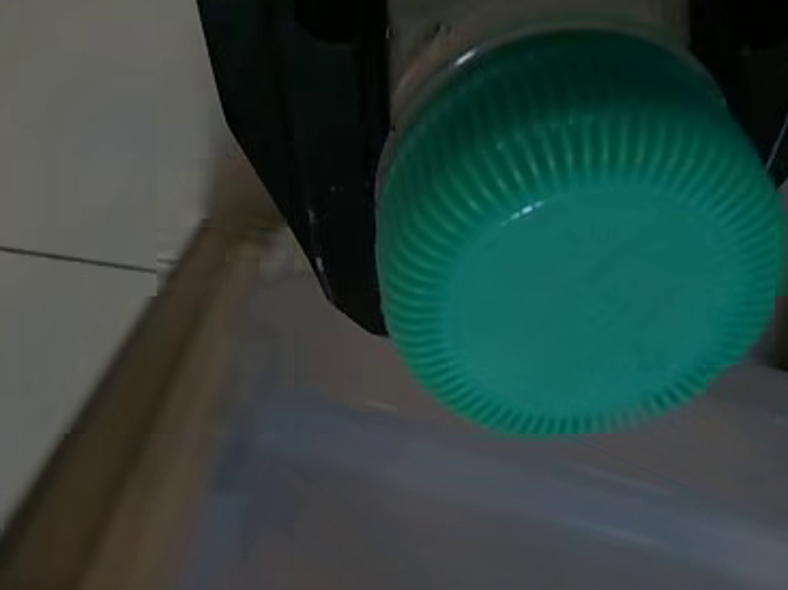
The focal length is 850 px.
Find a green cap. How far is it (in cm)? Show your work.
Location: (582, 247)
Edges: (389, 325), (748, 145)
Size in pixels = √((748 − 389)² + (325 − 145)²) = 402 px
True size ≈ 3.0 cm
Distance from the camera = focal length × true size / size in pixels = 850 × 3.0 / 402 = 6.3 cm
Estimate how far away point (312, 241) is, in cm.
8.0
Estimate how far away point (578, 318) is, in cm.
6.8
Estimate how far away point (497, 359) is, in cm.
7.0
